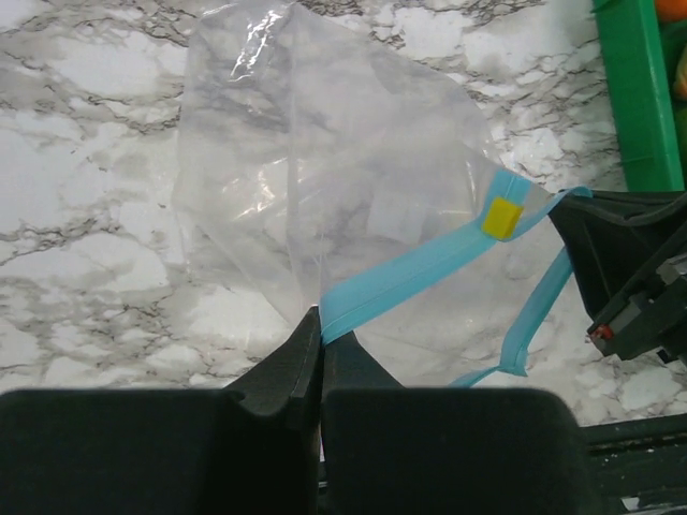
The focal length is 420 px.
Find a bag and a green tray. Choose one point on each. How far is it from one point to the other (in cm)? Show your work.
Bag: pixel (345, 177), depth ~ 35.0 cm
Green tray: pixel (642, 50), depth ~ 29.7 cm
Offset across the image ~ 22.7 cm
Depth offset = 35.0 - 29.7 = 5.3 cm
Distance = sqrt(offset across the image**2 + depth offset**2) = sqrt(22.7**2 + 5.3**2) = 23.3 cm
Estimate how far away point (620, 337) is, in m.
0.190
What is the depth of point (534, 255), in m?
0.368
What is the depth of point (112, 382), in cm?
35.5
